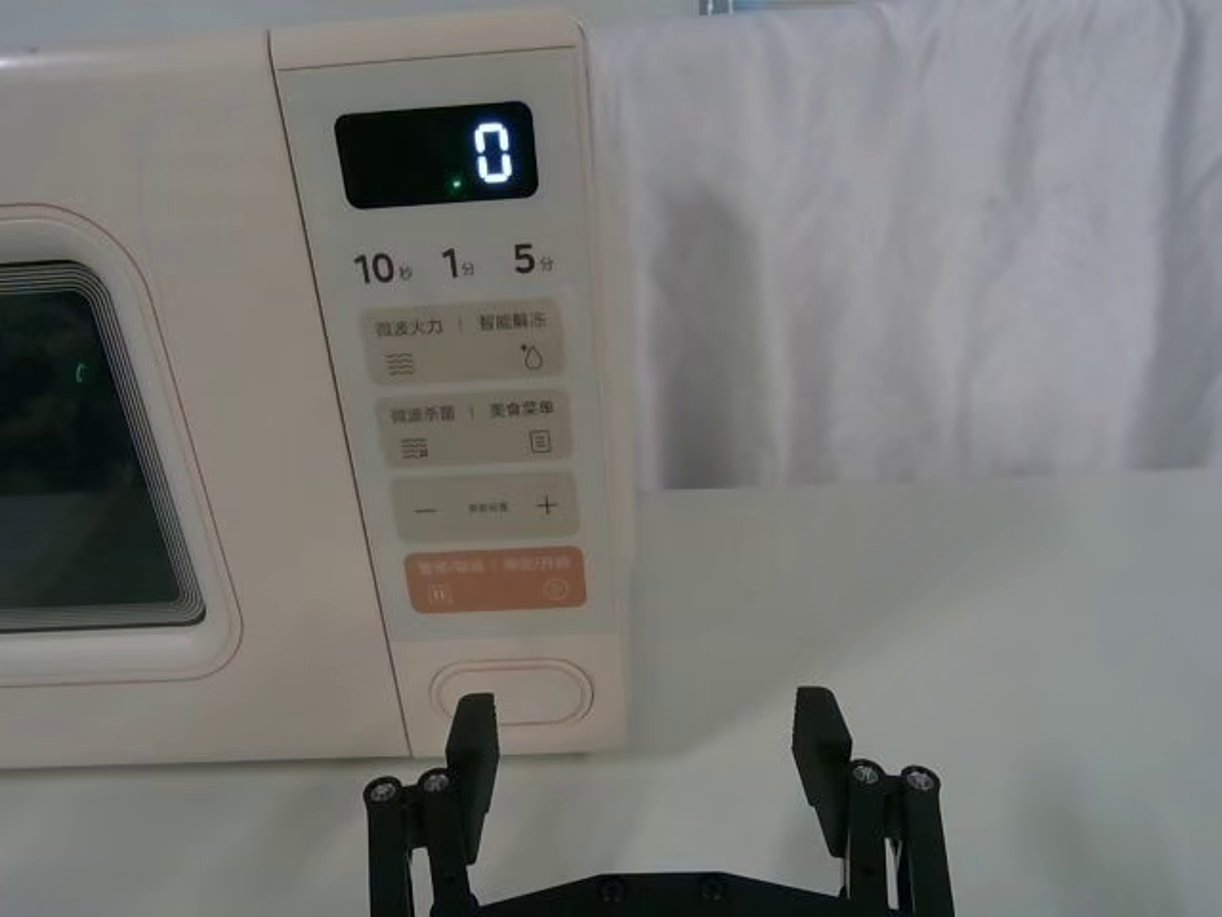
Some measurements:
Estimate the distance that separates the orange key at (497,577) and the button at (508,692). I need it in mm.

~47 mm.

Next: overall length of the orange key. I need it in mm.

~59 mm.

